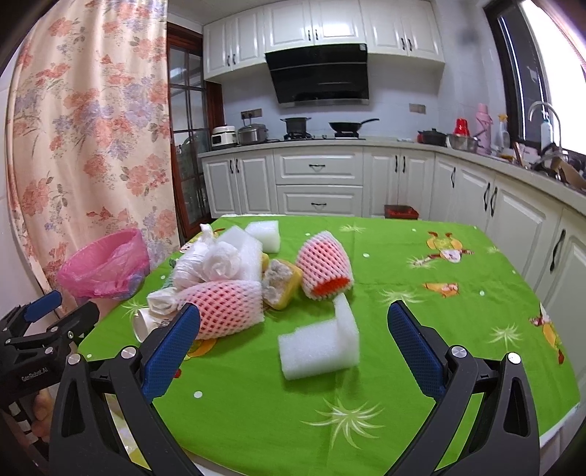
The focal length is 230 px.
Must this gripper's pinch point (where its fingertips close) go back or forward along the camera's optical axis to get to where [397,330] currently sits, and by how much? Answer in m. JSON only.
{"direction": "back", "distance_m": 0.032}

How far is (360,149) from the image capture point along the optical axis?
5.203 feet

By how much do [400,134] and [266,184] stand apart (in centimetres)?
140.8

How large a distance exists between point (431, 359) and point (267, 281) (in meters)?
0.266

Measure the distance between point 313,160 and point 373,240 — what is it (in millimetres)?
1402

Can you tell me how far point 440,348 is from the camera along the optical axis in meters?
0.068

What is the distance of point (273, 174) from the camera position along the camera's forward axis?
1.866m

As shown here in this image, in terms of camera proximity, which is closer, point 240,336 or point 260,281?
point 240,336

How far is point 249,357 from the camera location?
0.245 meters

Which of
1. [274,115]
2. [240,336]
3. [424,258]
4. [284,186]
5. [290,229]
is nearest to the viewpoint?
[240,336]

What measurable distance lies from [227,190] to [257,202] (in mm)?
334

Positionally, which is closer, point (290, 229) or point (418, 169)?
point (290, 229)

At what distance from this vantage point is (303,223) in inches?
23.52

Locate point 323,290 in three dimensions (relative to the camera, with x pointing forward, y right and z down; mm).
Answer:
(315, 41, 68)

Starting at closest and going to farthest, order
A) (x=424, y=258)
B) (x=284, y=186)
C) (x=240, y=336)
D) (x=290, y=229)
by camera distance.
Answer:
(x=240, y=336), (x=424, y=258), (x=290, y=229), (x=284, y=186)

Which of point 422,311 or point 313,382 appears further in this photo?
point 422,311

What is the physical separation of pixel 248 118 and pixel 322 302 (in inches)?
96.55

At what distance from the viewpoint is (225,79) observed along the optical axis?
6.269ft

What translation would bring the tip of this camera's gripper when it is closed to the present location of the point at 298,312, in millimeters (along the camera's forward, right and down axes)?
(181, 5, 63)

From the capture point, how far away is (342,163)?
65.76 inches

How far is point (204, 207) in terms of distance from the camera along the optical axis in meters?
2.368

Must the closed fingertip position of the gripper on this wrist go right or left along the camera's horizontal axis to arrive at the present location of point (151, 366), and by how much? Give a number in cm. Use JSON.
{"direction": "left", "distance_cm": 5.3}

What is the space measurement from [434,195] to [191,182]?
2.307 m

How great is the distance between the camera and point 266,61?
1580 millimetres

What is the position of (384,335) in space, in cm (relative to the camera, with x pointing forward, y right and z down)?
(25.4, 11.4, 11.9)

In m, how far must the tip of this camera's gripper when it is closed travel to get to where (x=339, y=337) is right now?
0.112

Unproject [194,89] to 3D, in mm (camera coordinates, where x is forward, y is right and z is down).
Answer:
(1892, -1100, -1687)
